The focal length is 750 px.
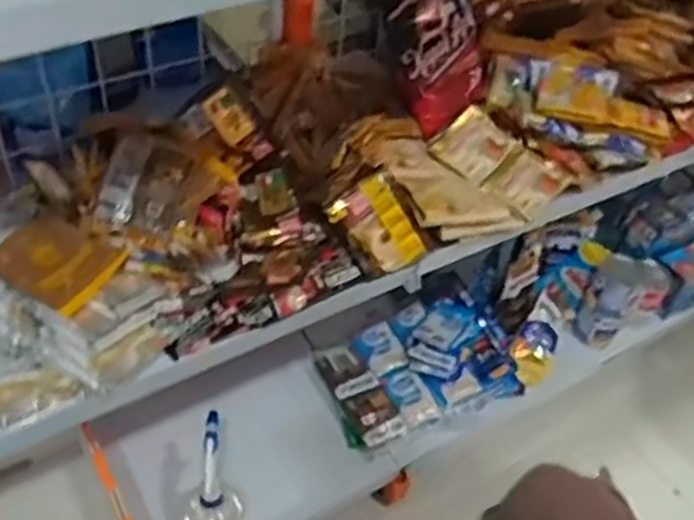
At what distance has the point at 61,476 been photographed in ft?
3.38

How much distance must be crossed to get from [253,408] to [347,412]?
0.708 ft

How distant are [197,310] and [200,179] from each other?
14.6cm

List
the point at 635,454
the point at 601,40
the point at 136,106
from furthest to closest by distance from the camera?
the point at 635,454 → the point at 136,106 → the point at 601,40

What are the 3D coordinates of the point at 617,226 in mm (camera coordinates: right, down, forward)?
(474, -58, 1348)

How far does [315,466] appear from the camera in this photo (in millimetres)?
1303

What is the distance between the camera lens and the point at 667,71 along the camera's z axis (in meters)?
1.05

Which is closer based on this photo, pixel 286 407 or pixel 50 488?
pixel 50 488

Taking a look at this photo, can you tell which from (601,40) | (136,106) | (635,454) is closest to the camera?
(601,40)

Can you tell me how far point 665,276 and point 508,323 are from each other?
0.29 meters

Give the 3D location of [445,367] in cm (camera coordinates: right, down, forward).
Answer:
(15.5, 16.9, 120.0)

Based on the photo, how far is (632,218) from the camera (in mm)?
1318

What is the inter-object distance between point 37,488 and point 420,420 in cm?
56.9

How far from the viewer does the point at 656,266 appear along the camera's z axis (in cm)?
131.3

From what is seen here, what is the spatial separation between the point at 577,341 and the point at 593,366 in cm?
4.7

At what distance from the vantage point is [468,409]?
1.19 metres

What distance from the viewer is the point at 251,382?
1.28 metres

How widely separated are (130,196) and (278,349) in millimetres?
564

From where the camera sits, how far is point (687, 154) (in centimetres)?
103.5

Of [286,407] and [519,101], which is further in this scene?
[286,407]

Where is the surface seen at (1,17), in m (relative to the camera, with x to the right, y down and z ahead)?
(-0.365, -0.256, 0.782)

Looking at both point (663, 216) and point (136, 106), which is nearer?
point (136, 106)

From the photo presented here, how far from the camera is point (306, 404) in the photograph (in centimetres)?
128.1
